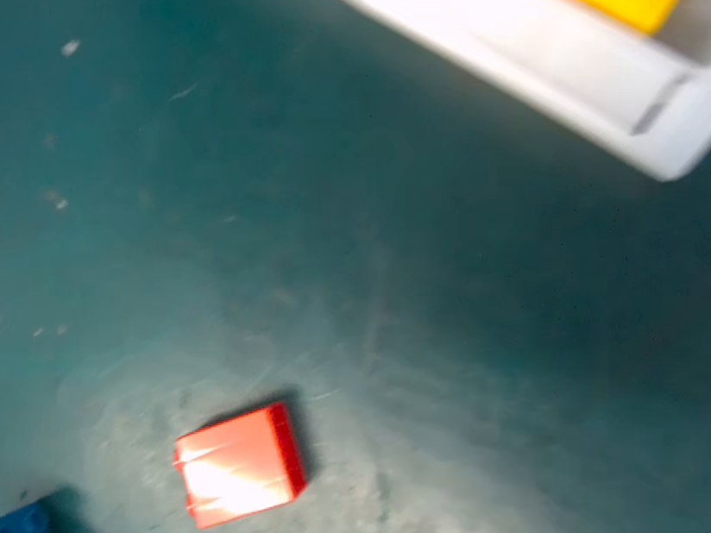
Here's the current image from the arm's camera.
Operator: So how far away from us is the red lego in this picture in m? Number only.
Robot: 0.210
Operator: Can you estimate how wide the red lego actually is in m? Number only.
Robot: 0.043
